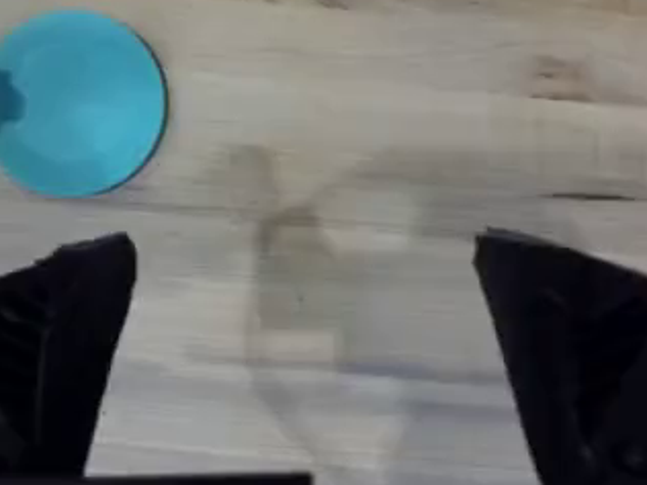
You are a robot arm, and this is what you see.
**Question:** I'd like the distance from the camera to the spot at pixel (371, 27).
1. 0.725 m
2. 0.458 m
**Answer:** 2

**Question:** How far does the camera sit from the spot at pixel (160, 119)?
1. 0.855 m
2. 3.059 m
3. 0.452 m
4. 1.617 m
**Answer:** 3

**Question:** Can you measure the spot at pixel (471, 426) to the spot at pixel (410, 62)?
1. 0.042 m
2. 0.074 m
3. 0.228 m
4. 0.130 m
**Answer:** 3

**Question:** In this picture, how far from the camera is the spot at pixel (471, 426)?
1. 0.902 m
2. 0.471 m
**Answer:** 2

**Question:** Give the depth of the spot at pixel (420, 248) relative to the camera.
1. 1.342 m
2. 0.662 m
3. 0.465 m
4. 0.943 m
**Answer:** 3

